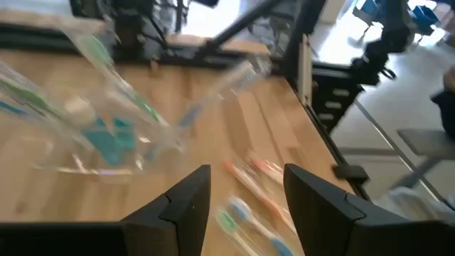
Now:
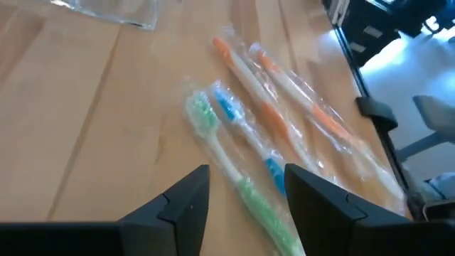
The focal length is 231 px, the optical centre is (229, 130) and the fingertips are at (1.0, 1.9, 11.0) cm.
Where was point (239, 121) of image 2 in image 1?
[249, 218]
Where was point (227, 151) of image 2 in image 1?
[247, 242]
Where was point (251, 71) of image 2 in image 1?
[249, 177]
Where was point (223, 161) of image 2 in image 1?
[248, 250]
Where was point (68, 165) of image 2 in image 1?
out of view
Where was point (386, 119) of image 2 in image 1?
[358, 177]
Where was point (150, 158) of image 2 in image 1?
out of view
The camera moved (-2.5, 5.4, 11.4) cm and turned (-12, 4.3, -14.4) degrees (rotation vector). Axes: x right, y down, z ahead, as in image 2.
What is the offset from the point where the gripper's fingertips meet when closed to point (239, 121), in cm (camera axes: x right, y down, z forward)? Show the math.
Same point in image 1: (249, 218)
Lens distortion: small
Corrected for the turn = (249, 218) rotated by (12, -4.3, 14.4) degrees = (216, 166)
Shift in y = 166 − 121 = 45 px
Pixels from centre = 166 − 130 = 36 px
Depth = (focal length × move down − pixels from centre × move ahead) ÷ shift = (231 × 5.4 − 36 × 11.4) ÷ 45 = (1247.4 − 410.4) ÷ 45 = 837 ÷ 45 = 18.6 cm
Right of the camera = (x − centre x) × depth ÷ focal length = (239 − 229) × 18.6 ÷ 231 = 0.8 cm
Down from the camera = (y − centre y) × depth ÷ focal length = (121 − 130) × 18.6 ÷ 231 = -0.7 cm
Offset = (right, down, depth) − fingertips = (0.8, -0.7, 18.6) − (1.0, 1.9, 11.0) = (-0.2, -2.6, 7.6) cm
Would the fingertips close on that exact spot? no
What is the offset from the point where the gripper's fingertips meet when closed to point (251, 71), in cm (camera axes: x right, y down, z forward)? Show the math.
Same point in image 1: (249, 177)
Lens distortion: small
Corrected for the turn = (249, 177) rotated by (12, -4.3, 14.4) degrees = (225, 130)
Shift in y = 130 − 71 = 59 px
Pixels from centre = 130 − 130 = 0 px
Depth = (focal length × move down − pixels from centre × move ahead) ÷ shift = (231 × 5.4 − 0 × 11.4) ÷ 59 = (1247.4 − 0) ÷ 59 = 1247.4 ÷ 59 = 21.1 cm
Right of the camera = (x − centre x) × depth ÷ focal length = (251 − 229) × 21.1 ÷ 231 = 2.0 cm
Down from the camera = (y − centre y) × depth ÷ focal length = (71 − 130) × 21.1 ÷ 231 = -5.4 cm
Offset = (right, down, depth) − fingertips = (2.0, -5.4, 21.1) − (1.0, 1.9, 11.0) = (1.0, -7.3, 10.1) cm
Would the fingertips close on that exact spot? no
